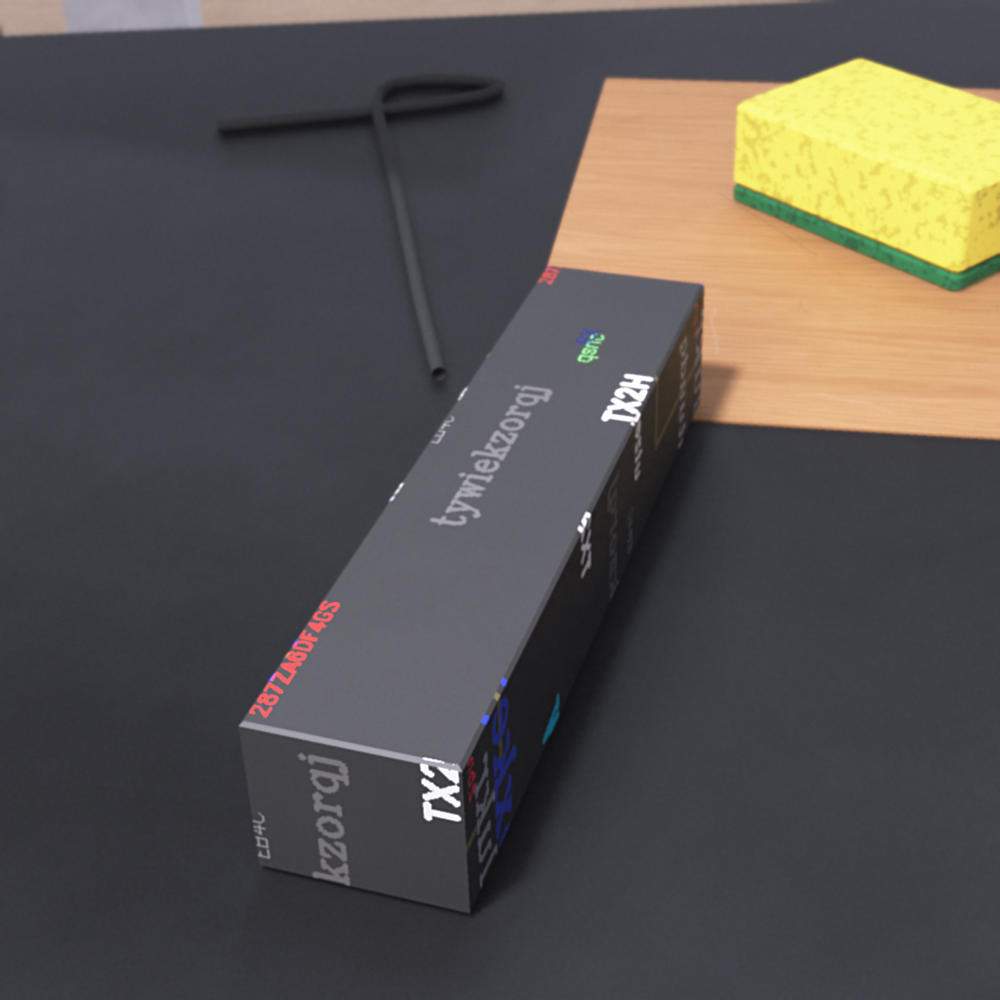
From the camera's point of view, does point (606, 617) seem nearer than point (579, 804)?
No

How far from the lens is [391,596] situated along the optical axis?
35.6cm

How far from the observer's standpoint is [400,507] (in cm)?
38.3

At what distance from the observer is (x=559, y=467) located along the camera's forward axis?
395 mm

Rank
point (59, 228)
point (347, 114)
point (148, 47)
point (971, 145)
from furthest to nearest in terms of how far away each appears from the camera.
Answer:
point (148, 47)
point (347, 114)
point (59, 228)
point (971, 145)

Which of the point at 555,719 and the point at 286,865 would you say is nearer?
the point at 286,865

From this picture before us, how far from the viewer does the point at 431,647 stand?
0.342 m

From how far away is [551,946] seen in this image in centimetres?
32.8

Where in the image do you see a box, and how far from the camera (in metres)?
(476, 597), 0.355 metres

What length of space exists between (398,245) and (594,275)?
0.418ft

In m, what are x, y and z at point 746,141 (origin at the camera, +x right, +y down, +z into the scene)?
(0.084, -0.122, 0.587)

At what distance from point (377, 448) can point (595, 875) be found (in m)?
0.170

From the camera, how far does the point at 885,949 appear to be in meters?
0.325

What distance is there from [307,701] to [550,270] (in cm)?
18.7

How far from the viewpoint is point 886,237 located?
0.554 m

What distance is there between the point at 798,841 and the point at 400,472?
166 mm

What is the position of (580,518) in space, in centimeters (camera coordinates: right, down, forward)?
(1.8, 0.4, 37.8)

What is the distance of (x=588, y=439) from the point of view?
0.405m
